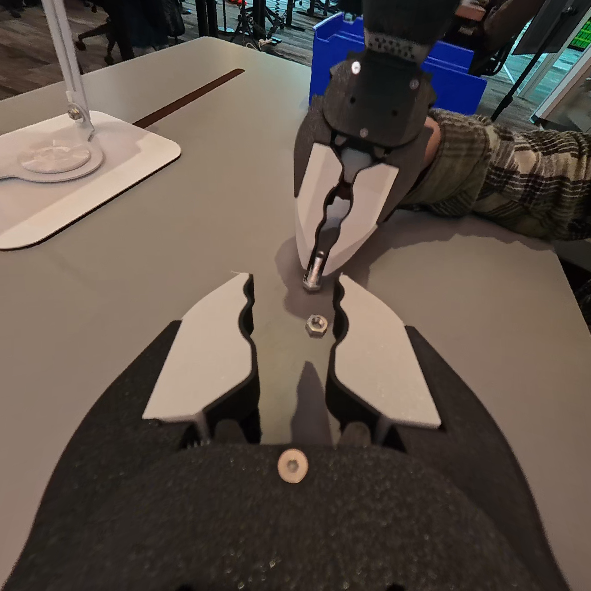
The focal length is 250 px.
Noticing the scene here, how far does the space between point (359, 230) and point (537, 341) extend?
8.42 inches

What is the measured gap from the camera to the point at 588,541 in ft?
0.509

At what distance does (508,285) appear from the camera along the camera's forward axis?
277 millimetres

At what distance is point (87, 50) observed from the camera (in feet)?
7.565

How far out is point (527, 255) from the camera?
31.4 centimetres

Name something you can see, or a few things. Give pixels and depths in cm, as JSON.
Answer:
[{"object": "white rounded plate", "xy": [105, 191], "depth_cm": 25.9}, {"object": "small silver hexagonal nut", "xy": [316, 326], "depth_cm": 21.3}, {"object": "bolt", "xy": [314, 275], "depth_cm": 21.2}, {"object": "smooth matte grey table", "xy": [160, 243], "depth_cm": 23.6}, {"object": "blue plastic bin", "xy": [454, 73], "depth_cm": 36.8}]

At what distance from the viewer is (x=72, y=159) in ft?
0.878

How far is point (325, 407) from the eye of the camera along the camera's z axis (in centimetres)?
17.6

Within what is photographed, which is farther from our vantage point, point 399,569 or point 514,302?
point 514,302

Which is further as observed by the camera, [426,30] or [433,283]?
[433,283]

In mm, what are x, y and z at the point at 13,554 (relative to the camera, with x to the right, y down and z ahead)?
(-135, 123, 118)

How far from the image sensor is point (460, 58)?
47.8cm

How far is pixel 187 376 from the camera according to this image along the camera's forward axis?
0.071 m

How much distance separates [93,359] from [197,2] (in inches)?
138.57

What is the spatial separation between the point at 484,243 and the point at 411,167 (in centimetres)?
21.2

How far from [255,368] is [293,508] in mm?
37

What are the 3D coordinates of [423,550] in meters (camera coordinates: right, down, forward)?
(0.021, 0.041, 0.040)

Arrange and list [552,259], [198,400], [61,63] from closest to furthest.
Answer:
[198,400]
[61,63]
[552,259]
